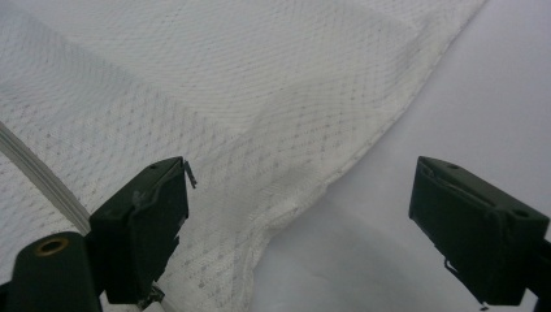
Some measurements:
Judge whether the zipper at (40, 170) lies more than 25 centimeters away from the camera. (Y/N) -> N
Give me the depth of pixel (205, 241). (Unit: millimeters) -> 124 millimeters
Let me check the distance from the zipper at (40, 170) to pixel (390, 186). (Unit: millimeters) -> 191 millimeters
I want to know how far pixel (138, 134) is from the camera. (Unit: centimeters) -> 16.9 centimeters
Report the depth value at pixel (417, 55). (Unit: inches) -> 7.2 inches
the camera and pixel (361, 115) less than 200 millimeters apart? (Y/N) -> Y
